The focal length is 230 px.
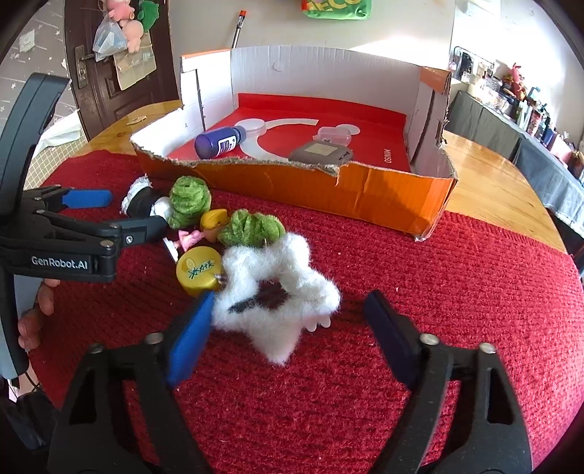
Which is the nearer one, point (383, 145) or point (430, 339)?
point (430, 339)

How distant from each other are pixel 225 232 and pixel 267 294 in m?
0.042

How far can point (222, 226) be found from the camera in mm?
134

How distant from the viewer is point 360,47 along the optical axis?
828 millimetres

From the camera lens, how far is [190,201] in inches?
5.32

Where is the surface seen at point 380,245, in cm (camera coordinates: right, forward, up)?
(6.0, 14.1, -0.8)

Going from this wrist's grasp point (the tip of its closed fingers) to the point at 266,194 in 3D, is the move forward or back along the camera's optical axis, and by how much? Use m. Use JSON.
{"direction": "forward", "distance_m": 0.033}

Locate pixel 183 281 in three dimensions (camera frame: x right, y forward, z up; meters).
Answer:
(-0.059, 0.112, -0.027)

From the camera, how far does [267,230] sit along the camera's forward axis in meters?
0.122

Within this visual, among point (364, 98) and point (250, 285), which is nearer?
point (250, 285)

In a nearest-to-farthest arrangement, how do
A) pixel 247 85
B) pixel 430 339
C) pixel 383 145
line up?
pixel 430 339
pixel 383 145
pixel 247 85

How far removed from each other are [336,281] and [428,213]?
0.243 ft

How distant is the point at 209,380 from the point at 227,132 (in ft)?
0.676

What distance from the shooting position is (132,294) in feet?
0.376

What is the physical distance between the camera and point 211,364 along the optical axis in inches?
3.64

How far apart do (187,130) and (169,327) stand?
0.249 meters

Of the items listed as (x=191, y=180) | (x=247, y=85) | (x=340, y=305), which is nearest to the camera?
(x=340, y=305)

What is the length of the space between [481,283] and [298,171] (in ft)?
0.501

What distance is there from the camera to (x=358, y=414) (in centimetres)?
7.6

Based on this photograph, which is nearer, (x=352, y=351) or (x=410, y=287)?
(x=352, y=351)

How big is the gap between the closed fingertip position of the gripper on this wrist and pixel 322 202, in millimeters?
64

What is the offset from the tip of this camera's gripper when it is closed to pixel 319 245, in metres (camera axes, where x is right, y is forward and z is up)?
(0.018, 0.013, 0.029)

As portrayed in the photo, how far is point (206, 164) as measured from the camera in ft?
0.441

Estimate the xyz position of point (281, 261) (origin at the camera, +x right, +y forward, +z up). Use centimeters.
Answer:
(-0.4, 11.0, -1.4)

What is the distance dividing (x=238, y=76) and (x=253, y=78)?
0.023 m

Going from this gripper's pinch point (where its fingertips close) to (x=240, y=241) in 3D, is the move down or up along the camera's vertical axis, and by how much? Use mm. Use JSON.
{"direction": "up", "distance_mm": 32}

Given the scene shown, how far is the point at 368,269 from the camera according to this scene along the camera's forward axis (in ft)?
0.426
